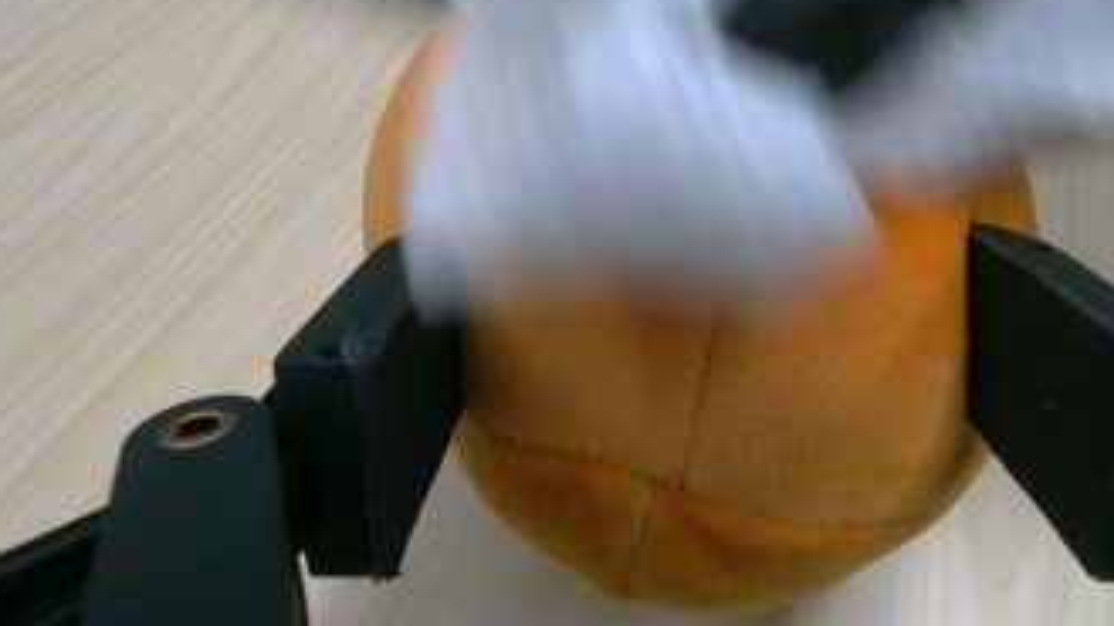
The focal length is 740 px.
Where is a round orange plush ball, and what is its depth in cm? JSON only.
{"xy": [716, 455], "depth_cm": 8.2}
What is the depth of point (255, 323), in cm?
20.4
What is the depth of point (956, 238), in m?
0.088
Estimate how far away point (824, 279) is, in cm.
7.9
